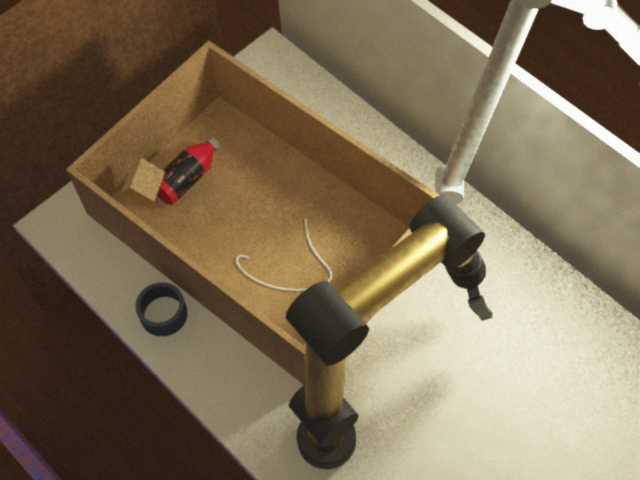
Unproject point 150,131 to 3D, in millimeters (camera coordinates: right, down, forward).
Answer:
(-347, -222, 2125)

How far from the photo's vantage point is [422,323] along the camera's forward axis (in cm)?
198.9

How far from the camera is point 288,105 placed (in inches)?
81.16

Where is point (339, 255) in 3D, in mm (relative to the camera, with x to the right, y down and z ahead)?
(39, 31, 2063)

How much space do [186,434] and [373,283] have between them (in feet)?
4.402

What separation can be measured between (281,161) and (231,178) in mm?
111

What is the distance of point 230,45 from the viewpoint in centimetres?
329.4

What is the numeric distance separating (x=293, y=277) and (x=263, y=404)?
0.871 feet

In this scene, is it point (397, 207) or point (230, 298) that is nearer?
point (230, 298)

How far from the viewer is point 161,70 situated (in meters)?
2.551

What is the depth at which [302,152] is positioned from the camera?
2178 millimetres

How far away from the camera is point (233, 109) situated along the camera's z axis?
2245mm

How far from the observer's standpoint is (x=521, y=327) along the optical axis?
6.487ft

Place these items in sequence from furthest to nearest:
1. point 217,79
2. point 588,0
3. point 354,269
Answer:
point 217,79 → point 354,269 → point 588,0

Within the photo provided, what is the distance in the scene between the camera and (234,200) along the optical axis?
2.134m

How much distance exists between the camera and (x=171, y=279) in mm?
2046

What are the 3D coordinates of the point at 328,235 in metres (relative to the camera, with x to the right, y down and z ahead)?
(0.017, -0.009, 2.086)

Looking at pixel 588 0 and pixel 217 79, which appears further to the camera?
pixel 217 79

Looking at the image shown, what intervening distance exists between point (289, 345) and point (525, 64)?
5.654ft

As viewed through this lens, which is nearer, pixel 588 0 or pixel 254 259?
pixel 588 0

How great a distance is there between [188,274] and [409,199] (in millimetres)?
445

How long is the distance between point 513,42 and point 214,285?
68.0cm

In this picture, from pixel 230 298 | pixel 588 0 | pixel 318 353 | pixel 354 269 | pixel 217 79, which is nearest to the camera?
pixel 318 353
